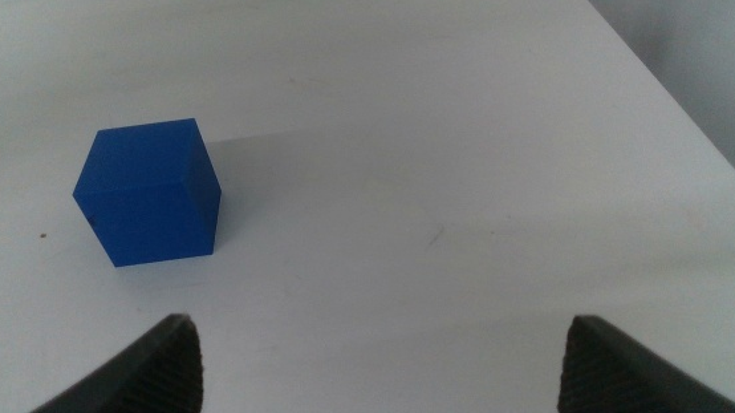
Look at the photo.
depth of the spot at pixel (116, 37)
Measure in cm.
50.1 centimetres.
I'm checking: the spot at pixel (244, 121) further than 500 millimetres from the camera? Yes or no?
No.
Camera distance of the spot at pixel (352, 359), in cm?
25.8 centimetres.
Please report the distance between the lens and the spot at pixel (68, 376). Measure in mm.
263 millimetres.
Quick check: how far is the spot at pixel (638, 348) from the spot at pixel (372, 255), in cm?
20.3 centimetres.
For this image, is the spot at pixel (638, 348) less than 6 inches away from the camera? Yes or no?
Yes.
